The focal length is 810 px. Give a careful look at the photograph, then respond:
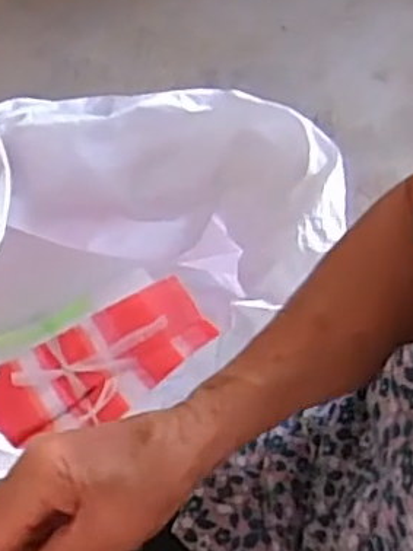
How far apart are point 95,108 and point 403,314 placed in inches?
13.82

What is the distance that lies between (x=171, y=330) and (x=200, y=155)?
0.23 meters

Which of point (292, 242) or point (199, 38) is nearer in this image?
point (292, 242)

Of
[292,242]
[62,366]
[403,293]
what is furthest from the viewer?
[62,366]

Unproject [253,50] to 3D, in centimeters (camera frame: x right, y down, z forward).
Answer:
(6.3, -31.1, 110.6)

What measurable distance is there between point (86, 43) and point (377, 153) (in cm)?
41.5

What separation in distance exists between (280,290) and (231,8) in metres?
0.65

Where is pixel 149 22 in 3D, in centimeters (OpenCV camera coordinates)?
(-7.9, -35.1, 110.3)

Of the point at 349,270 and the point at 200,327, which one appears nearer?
the point at 349,270

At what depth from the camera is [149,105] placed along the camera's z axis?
65.2cm

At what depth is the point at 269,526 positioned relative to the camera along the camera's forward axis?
452 millimetres

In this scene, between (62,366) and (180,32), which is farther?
(180,32)

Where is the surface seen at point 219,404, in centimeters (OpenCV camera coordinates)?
(0.6, 6.1, 39.5)

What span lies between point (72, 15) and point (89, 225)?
439 mm

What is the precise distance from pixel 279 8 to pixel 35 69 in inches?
13.92

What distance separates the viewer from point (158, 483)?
37.2 cm

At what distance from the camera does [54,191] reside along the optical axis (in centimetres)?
71.2

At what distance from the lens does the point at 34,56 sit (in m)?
1.07

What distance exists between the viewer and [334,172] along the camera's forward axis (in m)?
0.64

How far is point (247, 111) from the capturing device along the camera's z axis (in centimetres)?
67.0

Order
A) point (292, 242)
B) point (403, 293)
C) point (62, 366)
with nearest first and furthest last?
point (403, 293)
point (292, 242)
point (62, 366)

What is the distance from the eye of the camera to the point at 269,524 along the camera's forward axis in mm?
452

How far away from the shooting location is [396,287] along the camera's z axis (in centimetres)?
41.8
